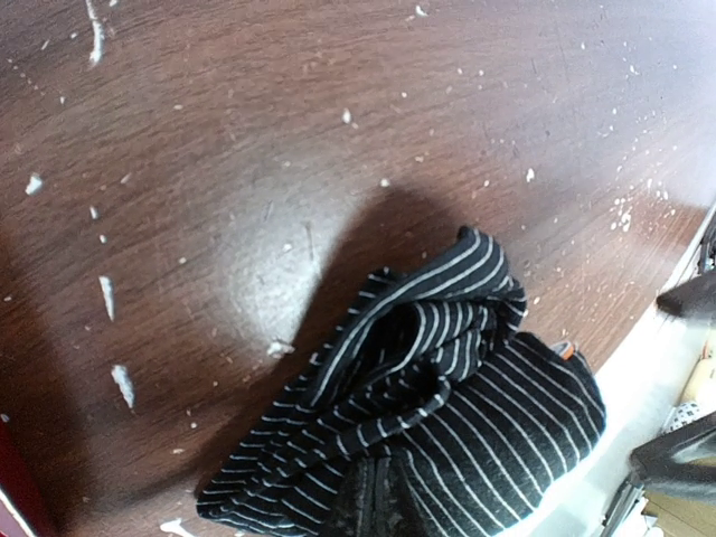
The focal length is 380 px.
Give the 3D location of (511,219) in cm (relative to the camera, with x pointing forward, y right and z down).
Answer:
(12.5, 5.1, -2.1)

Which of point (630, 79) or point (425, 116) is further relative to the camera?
point (630, 79)

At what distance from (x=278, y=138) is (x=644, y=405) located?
19.40 inches

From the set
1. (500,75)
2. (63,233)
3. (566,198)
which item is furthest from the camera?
(566,198)

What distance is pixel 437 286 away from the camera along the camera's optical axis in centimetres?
9.6

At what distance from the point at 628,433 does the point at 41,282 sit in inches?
20.10

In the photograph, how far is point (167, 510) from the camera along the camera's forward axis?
0.088 meters

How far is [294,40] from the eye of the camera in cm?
7.3

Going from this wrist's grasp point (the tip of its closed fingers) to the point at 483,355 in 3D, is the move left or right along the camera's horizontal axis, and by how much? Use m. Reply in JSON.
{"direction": "right", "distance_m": 0.033}

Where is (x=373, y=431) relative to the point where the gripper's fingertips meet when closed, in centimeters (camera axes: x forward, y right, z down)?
(-0.3, 0.0, -1.4)

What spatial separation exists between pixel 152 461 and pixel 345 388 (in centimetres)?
5.8

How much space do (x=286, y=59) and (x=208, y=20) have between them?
0.066 feet

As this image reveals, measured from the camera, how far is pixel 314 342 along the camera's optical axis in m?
0.099

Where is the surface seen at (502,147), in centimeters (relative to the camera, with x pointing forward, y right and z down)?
(11.4, 4.4, -4.4)

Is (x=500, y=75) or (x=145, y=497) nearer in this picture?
(x=145, y=497)

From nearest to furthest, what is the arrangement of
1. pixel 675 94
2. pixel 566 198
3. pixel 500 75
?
pixel 500 75, pixel 566 198, pixel 675 94

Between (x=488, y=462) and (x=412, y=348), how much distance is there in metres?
0.037

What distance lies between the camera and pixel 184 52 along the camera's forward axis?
6.2 cm

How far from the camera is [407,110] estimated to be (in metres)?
0.093

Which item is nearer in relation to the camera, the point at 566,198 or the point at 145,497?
the point at 145,497

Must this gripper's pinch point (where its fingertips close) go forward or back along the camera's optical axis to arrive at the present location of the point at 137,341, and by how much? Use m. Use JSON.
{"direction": "back", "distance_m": 0.019}

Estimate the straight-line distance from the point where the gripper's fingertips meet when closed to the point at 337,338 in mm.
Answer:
38

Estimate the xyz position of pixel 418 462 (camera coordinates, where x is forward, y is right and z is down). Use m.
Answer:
(0.089, 0.013, 0.047)

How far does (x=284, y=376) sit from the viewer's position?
97mm

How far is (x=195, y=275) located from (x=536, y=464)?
0.327 ft

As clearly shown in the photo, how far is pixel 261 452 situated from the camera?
0.313 feet

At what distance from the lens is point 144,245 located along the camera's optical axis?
0.230 ft
